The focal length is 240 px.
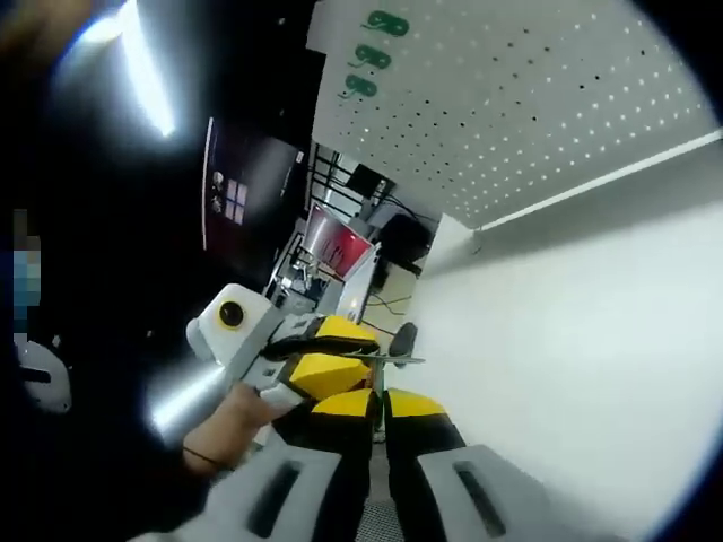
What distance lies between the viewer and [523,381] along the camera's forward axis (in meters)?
0.212

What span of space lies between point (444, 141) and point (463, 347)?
0.997 feet

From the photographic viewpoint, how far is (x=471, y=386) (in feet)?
0.933

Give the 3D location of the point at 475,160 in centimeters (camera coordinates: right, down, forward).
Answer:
(13.8, -16.4, 28.6)

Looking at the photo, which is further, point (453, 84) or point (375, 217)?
point (375, 217)

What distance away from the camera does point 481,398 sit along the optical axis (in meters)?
0.256

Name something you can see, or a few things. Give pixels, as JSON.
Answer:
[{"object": "small green hook assembly", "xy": [384, 361]}, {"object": "white worktop", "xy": [588, 339]}]

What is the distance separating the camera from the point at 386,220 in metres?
2.850

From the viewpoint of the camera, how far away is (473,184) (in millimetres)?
334

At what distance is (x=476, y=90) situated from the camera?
0.184 meters

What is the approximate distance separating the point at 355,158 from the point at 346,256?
482mm

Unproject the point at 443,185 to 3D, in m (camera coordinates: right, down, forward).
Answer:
(0.114, -0.156, 0.373)

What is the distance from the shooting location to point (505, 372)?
244mm

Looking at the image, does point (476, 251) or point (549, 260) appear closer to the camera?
point (549, 260)

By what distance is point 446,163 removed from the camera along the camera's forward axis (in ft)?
1.051

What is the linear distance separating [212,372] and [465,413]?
4.417 m

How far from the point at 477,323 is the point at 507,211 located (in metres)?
0.194

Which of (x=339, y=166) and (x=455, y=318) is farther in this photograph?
(x=339, y=166)
